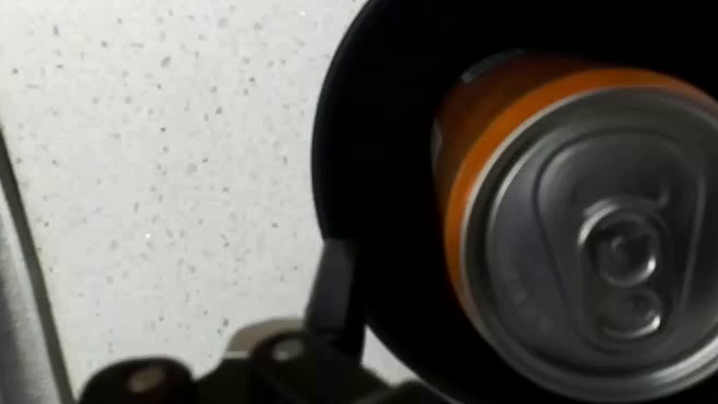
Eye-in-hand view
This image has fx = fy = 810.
Operator: Where along the depth axis is the bowl at pixel (405,29), counting from the camera?
Robot: Its depth is about 0.18 m.
Operator: Along the optical axis, what's the offset from the can at pixel (621,246) to the spot at (7,273)?
Robot: Estimated 0.18 m.
Operator: camera distance: the spot at (673,287) less than the spot at (223,215)?
Robot: Yes
Operator: Okay, the spot at (94,287) versus the spot at (683,95): which one's closer to the camera?
Robot: The spot at (683,95) is in front.
